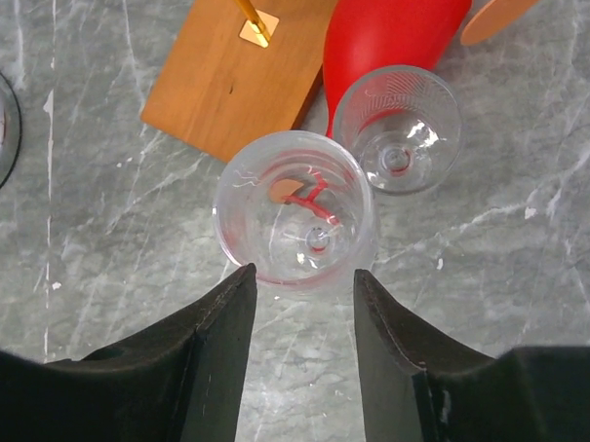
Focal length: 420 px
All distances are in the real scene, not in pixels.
line length the point at (251, 106) to the point at (324, 39) = 75 mm
the point at (324, 39) distance from lens = 319 mm
deeper object, the point at (208, 383) vs the point at (113, 188) = The point at (113, 188)
the point at (155, 261) distance from the point at (113, 188) = 75 mm
the point at (155, 261) depth from viewpoint = 365 mm
camera range to the point at (251, 106) = 330 mm
